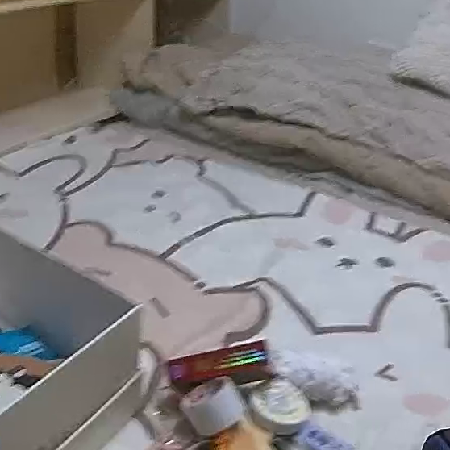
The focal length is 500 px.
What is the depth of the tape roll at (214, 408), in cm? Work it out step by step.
True span: about 4.6 cm
Edges: (188, 421), (241, 394)
Span in the image = sqrt((241 - 188)^2 + (421 - 394)^2) = 59 px
Depth = focal length * true span / span in the image = 500 * 4.6 / 59 = 39.0 cm
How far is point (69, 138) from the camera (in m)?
0.91
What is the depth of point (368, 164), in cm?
80.1
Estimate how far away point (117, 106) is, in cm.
101.9
